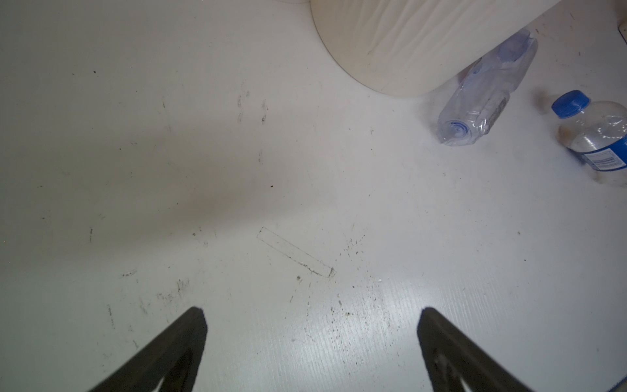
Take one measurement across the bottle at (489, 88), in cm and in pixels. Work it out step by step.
Physical size ≈ 5.8 cm
Edge pixels: (467, 74), (507, 101)
Apparent size = √((507 - 467)² + (101 - 74)²) = 48 px
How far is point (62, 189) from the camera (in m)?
0.19
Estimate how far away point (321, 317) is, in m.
0.22
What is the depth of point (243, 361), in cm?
20.0
